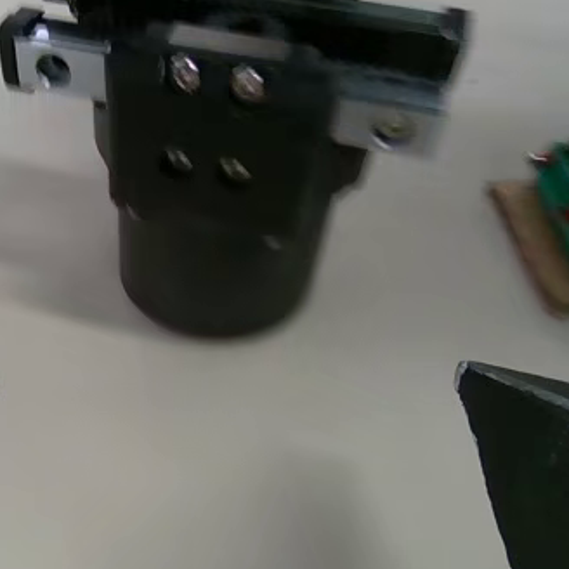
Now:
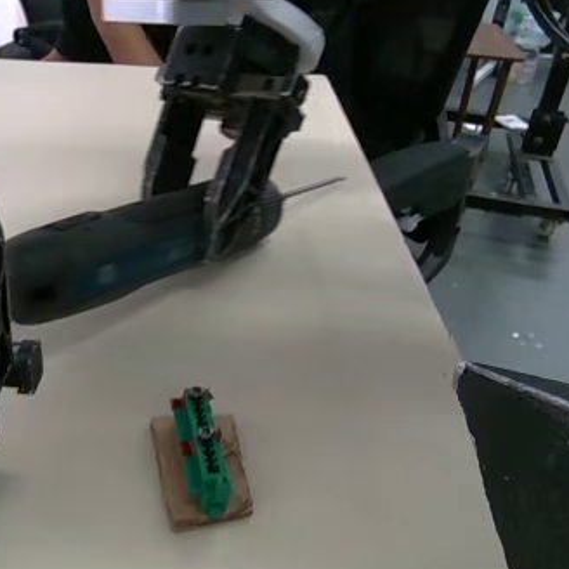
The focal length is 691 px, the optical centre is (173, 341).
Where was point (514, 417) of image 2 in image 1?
on the gripper
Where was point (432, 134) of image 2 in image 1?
out of view
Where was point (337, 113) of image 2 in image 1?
out of view
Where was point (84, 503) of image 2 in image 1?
[424, 272]
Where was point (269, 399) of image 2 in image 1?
out of view
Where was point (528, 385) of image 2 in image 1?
on the gripper
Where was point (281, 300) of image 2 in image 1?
out of view
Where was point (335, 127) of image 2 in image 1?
out of view
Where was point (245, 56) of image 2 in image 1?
out of view
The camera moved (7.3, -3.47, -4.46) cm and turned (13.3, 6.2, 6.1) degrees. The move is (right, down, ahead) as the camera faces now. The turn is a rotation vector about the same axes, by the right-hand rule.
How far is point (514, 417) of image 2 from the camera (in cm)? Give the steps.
Match in image 1: it moves with the camera, so can't triangulate
Estimated depth ≈ 8.6 cm
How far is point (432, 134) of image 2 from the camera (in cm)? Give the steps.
Match in image 1: out of view, so can't triangulate
Estimated depth ≈ 95.3 cm
